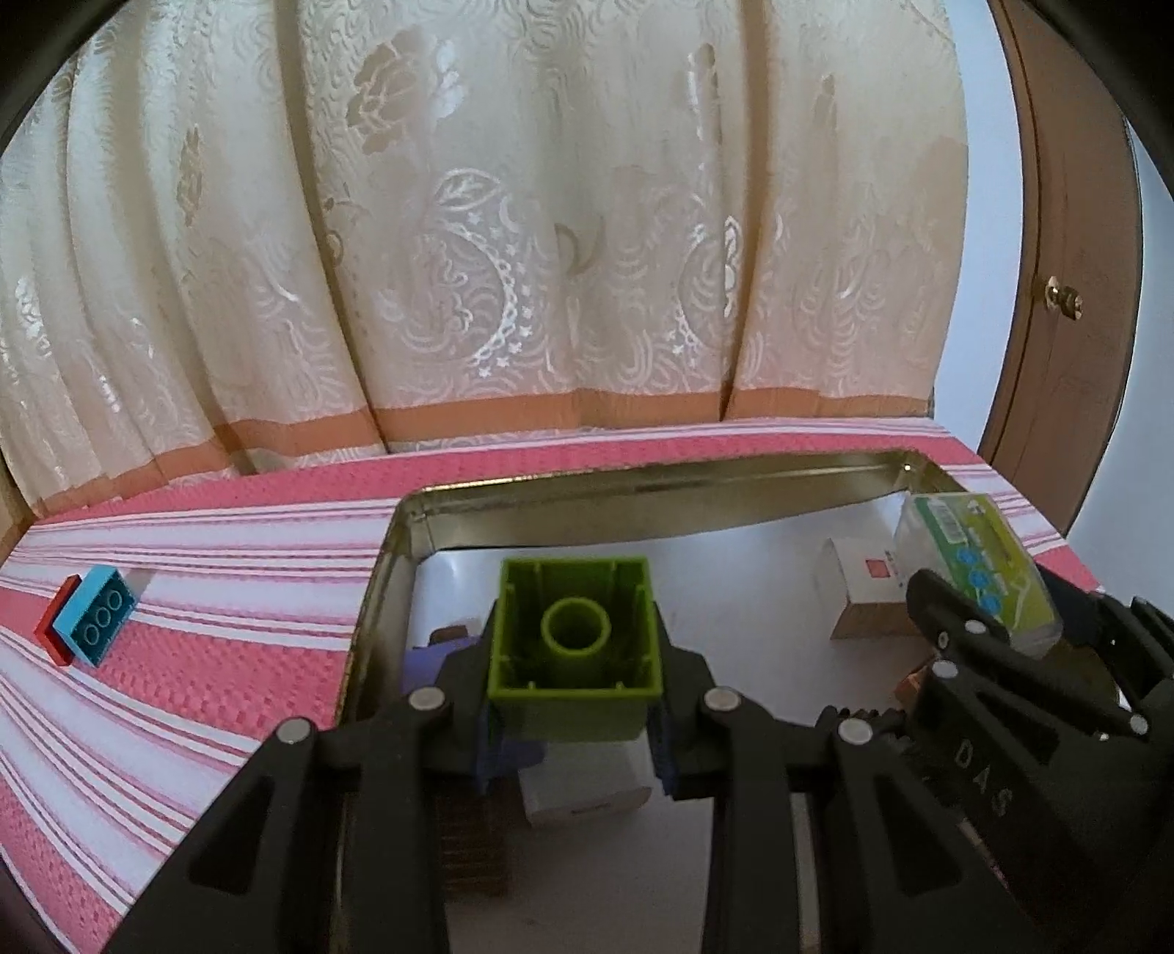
Q: In the actual world, the green building block located at (x=585, y=657) is how far from the striped cloth located at (x=250, y=574)?
A: 24.1 centimeters.
Q: Would you mind estimating how wide the green building block is?
A: 3.2 centimeters.
Q: Which of the striped cloth and the green building block is at the greater distance from the camera?
A: The striped cloth.
